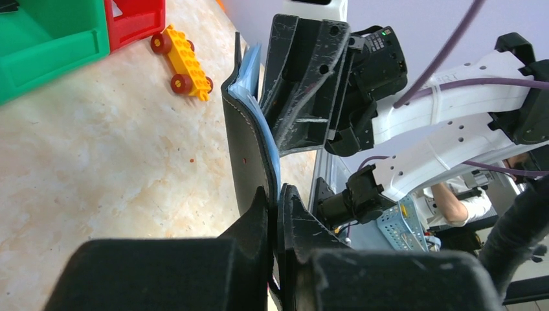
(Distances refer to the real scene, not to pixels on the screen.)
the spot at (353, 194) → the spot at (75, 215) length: 43.2 cm.
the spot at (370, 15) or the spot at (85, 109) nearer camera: The spot at (85, 109).
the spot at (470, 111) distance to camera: 34.9 cm.
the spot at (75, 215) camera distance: 22.3 cm.
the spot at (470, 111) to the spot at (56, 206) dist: 44.5 cm.
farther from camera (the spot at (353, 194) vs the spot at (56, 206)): The spot at (353, 194).
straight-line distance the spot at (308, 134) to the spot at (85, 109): 21.7 cm.
